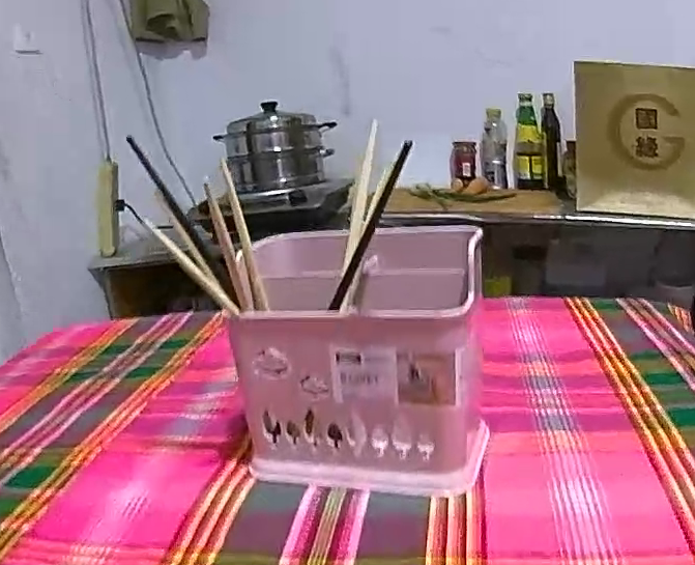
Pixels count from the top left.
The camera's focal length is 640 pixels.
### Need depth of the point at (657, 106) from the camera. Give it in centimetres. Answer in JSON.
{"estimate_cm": 113}

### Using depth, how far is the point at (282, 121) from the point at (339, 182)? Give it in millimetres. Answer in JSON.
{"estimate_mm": 230}

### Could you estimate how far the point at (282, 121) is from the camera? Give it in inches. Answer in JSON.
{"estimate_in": 59}

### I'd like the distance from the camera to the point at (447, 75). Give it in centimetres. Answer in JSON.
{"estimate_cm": 166}

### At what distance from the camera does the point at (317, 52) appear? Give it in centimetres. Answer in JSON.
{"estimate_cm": 174}

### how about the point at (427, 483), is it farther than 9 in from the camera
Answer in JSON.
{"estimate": true}

